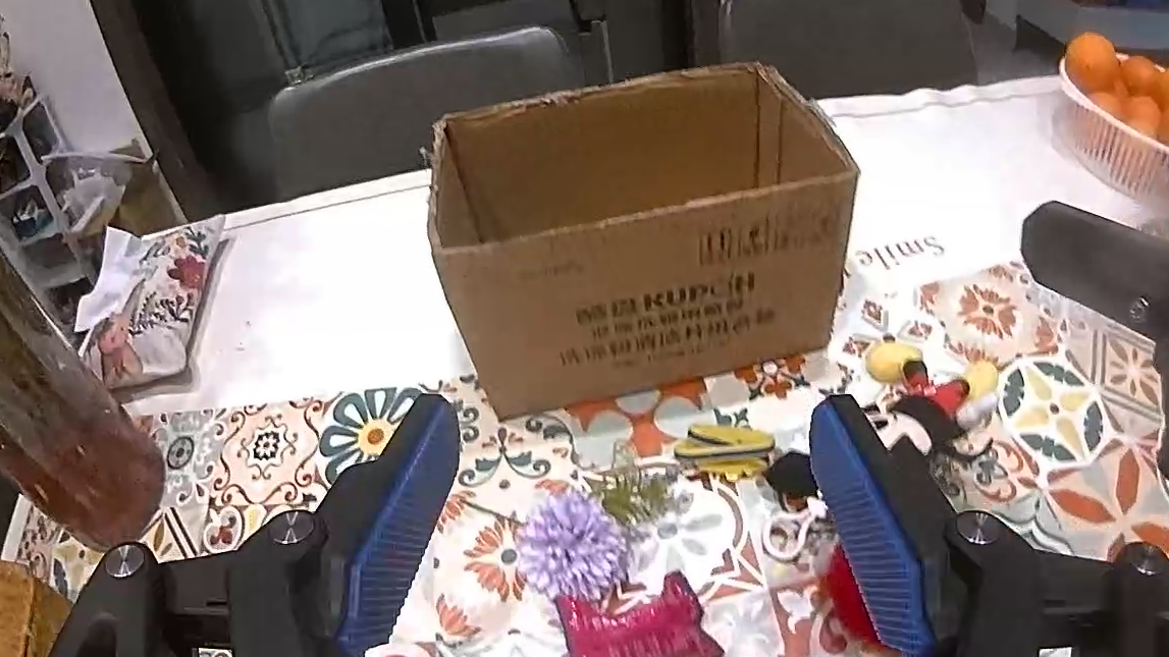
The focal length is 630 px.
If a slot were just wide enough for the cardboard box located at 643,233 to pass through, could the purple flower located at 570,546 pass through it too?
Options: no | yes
yes
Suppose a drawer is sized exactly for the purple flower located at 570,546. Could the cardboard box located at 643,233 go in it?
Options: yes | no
no
